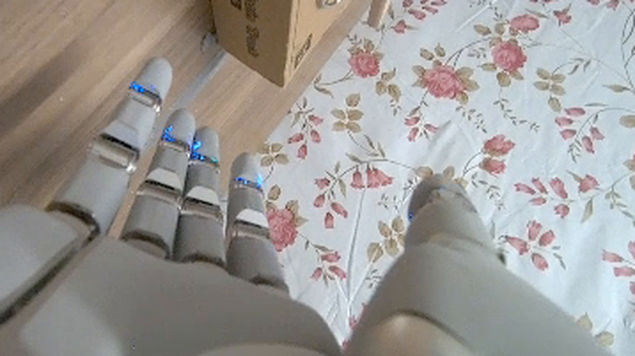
Tell me how far into the scene point (307, 89) sits, measured from the camera.
Answer: 63.6 cm
So how far away from us is point (531, 185) in this picture?
Answer: 62.4 cm
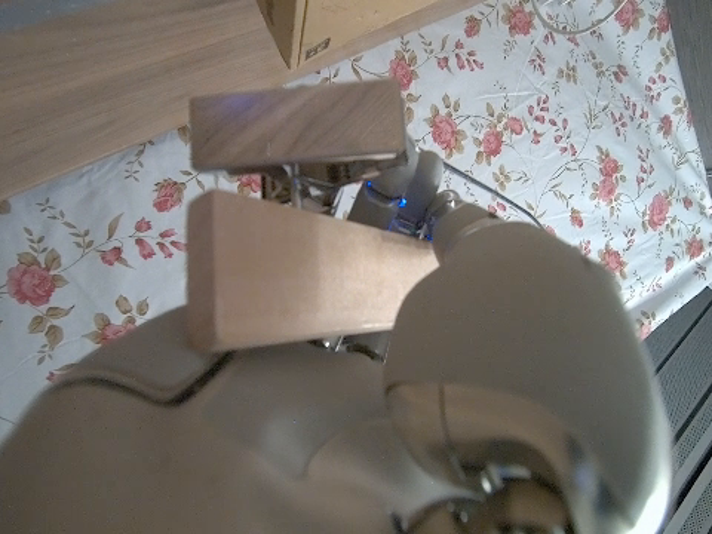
Tell me how far into the scene point (230, 61) sits, measured from the camera.
Answer: 36.3 cm
So how far away from us is point (202, 22) in this picture?
Answer: 28.2 cm
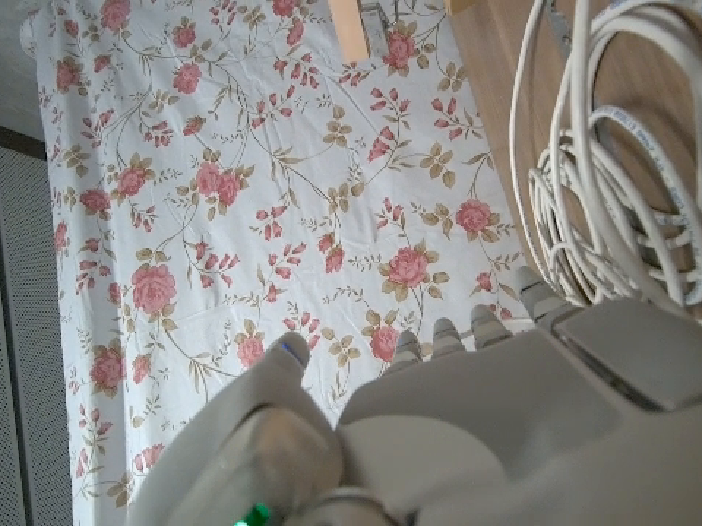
Tell me how far into the scene the coil seen at (641, 173) sits, measured from the camera.
Answer: 17.1 cm
So how far away from us is point (323, 235) in this picture?
Answer: 53.2 cm
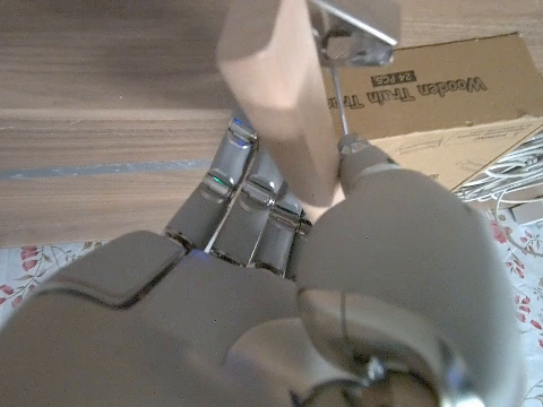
Tell me how far into the scene point (200, 98) sits, measured from the camera.
Answer: 21.1 cm
So how far away from us is point (200, 140) in this picture?
Answer: 25.9 cm
